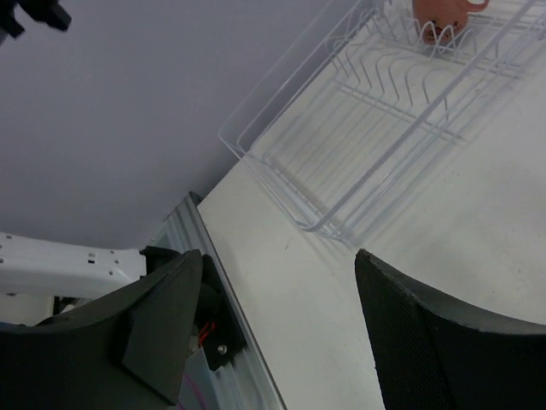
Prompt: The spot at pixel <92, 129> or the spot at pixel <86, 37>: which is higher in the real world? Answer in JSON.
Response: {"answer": "spot at pixel <86, 37>"}

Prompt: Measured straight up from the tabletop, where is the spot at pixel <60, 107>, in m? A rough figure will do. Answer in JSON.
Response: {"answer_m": 0.30}

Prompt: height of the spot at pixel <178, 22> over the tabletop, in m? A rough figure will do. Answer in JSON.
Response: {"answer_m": 0.24}

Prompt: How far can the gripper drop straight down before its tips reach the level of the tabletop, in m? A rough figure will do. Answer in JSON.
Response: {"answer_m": 0.28}

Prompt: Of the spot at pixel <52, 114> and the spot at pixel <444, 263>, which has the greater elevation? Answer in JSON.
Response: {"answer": "spot at pixel <52, 114>"}

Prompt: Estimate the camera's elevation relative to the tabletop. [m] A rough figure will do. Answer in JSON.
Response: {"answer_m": 0.39}

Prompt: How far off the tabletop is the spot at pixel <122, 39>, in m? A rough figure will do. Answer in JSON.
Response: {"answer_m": 0.29}

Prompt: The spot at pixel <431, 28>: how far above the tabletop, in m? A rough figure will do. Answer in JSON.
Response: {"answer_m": 0.05}

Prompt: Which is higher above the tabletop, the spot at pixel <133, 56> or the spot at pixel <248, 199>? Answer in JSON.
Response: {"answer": "spot at pixel <133, 56>"}

